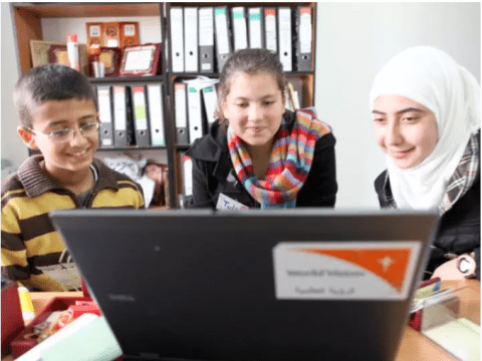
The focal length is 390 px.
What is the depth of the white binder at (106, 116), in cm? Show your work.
Edge pixels: (103, 85), (107, 147)
Real size ≈ 35.6 cm
Apparent size = √((107 - 103)² + (147 - 85)²) = 62 px
Distance from the camera = focal length × real size / apparent size = 390 × 35.6 / 62 = 223.9 cm
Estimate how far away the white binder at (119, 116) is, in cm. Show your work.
Edge pixels: (118, 85), (121, 147)
Real size ≈ 35.6 cm
Apparent size = √((121 - 118)² + (147 - 85)²) = 62 px
Distance from the camera = focal length × real size / apparent size = 390 × 35.6 / 62 = 223.9 cm
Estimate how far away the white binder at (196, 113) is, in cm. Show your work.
Edge pixels: (189, 83), (193, 142)
Real size ≈ 34.3 cm
Apparent size = √((193 - 189)² + (142 - 83)²) = 59 px
Distance from the camera = focal length × real size / apparent size = 390 × 34.3 / 59 = 226.7 cm
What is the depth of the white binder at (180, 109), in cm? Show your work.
Edge pixels: (179, 82), (182, 145)
Real size ≈ 36.6 cm
Apparent size = √((182 - 179)² + (145 - 82)²) = 63 px
Distance from the camera = focal length × real size / apparent size = 390 × 36.6 / 63 = 226.6 cm
